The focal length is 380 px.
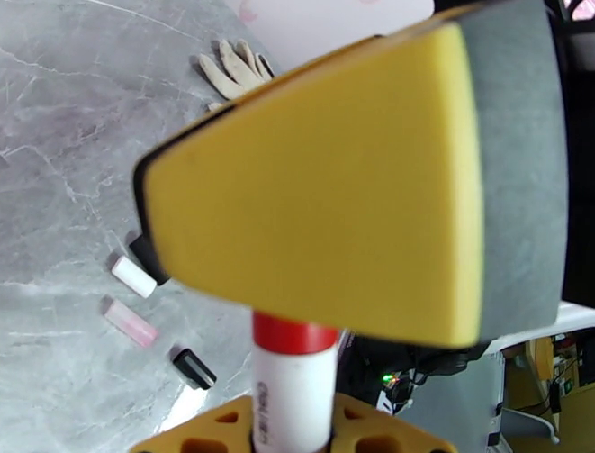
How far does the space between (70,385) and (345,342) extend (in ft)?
0.899

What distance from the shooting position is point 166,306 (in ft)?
0.858

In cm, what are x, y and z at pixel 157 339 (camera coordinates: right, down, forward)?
(-9.9, 8.0, 24.6)

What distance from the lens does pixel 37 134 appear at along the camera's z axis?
0.729ft

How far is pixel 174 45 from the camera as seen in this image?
360 millimetres

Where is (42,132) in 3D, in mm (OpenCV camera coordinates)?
(-191, -70, 226)

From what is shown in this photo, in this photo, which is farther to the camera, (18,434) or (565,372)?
(565,372)

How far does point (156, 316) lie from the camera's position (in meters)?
0.253

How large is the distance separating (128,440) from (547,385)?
2.118 m

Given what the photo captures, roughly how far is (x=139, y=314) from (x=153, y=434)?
3.41 inches

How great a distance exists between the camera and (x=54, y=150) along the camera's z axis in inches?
9.09

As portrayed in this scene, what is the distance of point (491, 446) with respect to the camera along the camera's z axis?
0.601m

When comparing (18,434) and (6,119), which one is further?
(6,119)

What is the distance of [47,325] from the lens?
0.191 metres

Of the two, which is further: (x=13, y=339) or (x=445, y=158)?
(x=13, y=339)

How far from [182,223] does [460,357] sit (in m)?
0.328

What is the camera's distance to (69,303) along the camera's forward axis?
0.208m
